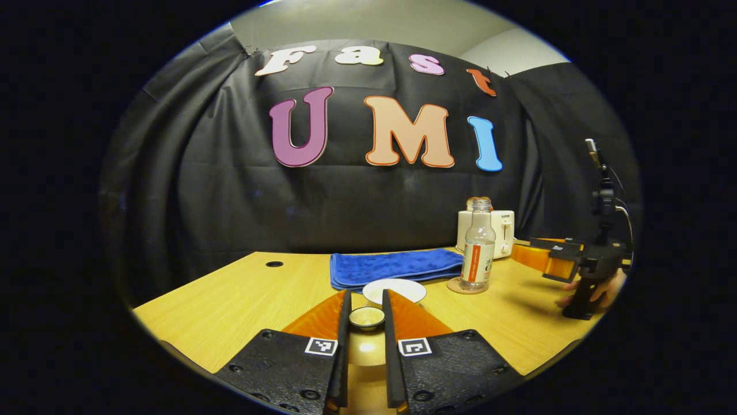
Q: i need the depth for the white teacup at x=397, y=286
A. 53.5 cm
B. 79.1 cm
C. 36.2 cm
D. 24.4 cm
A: D.
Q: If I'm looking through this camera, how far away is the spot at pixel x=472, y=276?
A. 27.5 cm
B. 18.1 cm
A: A.
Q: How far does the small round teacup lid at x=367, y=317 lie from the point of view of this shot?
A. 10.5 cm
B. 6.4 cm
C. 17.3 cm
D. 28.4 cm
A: A.
